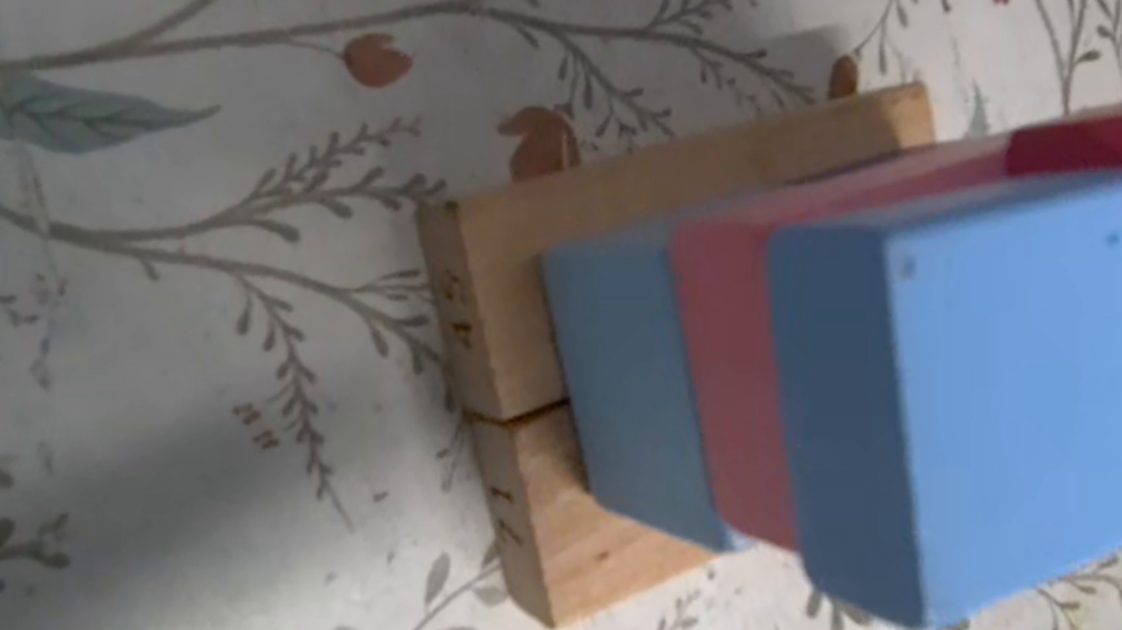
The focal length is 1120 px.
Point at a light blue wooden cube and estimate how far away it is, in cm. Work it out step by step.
Position in the image: (970, 314)
Edge pixels: (953, 192), (1004, 595)
Span in pixels = √((1004 − 953)² + (595 − 192)²) = 406 px
Physical span ≈ 2.9 cm
Depth = focal length × physical span / span in pixels = 1120 × 2.9 / 406 = 8.0 cm
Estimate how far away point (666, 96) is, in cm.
15.9
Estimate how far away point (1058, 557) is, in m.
0.089
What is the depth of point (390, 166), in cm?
14.0
